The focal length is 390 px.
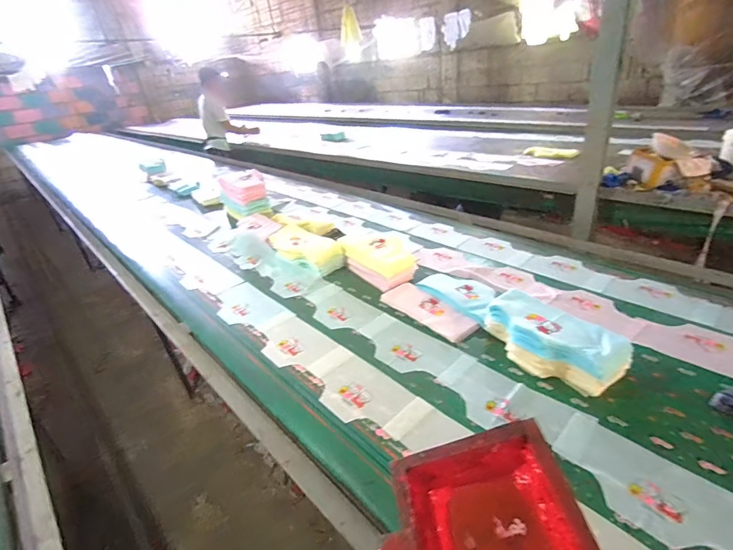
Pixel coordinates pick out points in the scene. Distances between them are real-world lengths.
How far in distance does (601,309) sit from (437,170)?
1823 mm

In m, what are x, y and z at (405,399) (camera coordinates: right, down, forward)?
(0.094, 0.295, 0.923)

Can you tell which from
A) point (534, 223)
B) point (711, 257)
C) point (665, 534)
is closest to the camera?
point (665, 534)

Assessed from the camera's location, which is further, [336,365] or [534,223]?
[534,223]

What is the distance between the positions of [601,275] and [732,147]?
4.317ft

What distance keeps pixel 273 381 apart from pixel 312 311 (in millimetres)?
328

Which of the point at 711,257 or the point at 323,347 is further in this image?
the point at 711,257

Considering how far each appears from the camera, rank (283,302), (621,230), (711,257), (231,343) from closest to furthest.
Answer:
(231,343), (283,302), (711,257), (621,230)

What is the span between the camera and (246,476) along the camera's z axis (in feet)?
6.013

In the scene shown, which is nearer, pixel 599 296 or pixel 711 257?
pixel 599 296

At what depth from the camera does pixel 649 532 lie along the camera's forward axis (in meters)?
0.640

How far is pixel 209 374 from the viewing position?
3.463 feet

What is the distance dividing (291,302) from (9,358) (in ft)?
2.885

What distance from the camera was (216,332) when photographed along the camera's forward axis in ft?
4.028

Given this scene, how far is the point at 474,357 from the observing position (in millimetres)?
1017

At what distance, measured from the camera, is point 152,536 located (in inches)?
61.00

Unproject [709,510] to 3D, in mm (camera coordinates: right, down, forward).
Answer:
(586, 403, 665)

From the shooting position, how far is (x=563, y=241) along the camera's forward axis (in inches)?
62.82

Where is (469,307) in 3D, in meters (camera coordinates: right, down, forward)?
(0.315, 0.100, 1.185)

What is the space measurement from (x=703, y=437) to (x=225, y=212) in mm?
2187

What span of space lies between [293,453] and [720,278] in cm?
142.2

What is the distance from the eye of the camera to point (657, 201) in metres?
1.743

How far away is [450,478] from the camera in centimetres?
53.7
